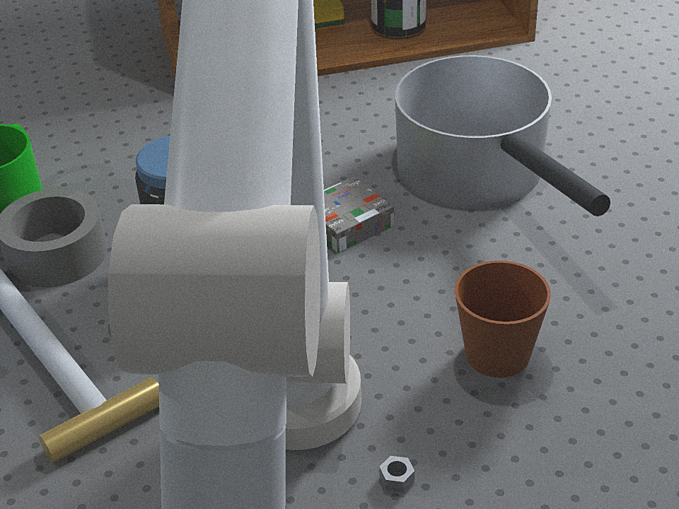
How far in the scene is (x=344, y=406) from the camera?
3.120 ft

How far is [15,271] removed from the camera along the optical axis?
3.726 feet

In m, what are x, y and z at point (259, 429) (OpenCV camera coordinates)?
(-0.040, 0.086, 0.548)

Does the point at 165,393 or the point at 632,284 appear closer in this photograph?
the point at 165,393

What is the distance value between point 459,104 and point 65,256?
1.625 feet

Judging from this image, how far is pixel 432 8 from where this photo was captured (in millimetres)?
1549

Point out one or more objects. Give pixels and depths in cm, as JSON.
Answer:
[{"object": "box", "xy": [354, 213], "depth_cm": 116.8}, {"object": "hammer", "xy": [73, 383], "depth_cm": 99.5}]

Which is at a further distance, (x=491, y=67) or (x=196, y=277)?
(x=491, y=67)

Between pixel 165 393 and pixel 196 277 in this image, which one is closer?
pixel 196 277

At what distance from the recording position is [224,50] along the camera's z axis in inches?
22.79

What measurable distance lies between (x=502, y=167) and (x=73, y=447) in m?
0.527

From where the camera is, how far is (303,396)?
37.25 inches

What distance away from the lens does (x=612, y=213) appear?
119.6 cm

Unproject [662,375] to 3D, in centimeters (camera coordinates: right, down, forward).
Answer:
(29.4, 11.0, 101.1)

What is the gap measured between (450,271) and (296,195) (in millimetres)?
354

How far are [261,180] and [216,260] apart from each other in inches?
2.20

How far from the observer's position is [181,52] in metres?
0.597

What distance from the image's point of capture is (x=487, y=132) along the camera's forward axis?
4.319 feet
